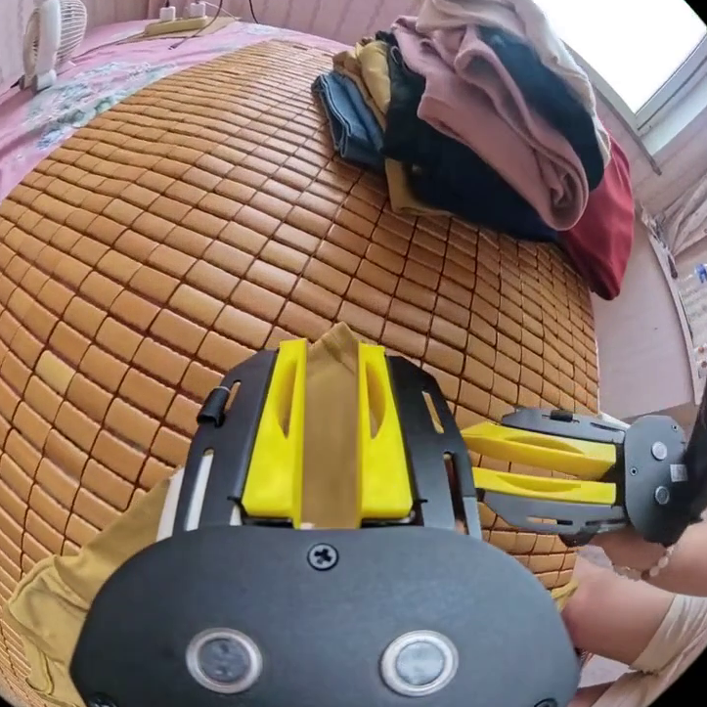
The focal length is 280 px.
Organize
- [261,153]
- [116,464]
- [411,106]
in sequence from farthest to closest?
1. [261,153]
2. [411,106]
3. [116,464]

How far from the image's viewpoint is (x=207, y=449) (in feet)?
0.232

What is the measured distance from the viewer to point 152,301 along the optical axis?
168mm

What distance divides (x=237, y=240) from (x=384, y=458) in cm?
20.9

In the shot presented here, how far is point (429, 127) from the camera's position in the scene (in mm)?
201

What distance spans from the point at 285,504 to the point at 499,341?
27.0 cm

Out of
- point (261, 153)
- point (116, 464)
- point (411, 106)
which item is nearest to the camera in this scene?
point (116, 464)

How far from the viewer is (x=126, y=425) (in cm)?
14.1

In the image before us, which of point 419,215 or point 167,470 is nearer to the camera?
point 167,470

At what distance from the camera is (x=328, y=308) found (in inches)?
8.41

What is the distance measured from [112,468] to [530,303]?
0.445 metres

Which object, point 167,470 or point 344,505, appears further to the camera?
point 344,505

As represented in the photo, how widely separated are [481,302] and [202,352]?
10.49 inches

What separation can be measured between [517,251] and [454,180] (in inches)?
6.51

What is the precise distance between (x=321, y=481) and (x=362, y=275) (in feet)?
0.554

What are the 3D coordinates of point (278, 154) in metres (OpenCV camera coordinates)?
(-0.081, -0.221, 0.251)

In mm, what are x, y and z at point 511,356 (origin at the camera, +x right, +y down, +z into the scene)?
(168, 4, 267)

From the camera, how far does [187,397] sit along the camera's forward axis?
0.529 feet

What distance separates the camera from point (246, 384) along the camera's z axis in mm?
91

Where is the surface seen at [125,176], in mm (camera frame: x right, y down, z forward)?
(-232, -181, 184)

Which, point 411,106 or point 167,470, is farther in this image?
point 411,106

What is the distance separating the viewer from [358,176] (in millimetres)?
276

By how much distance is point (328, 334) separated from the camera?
20.4 centimetres
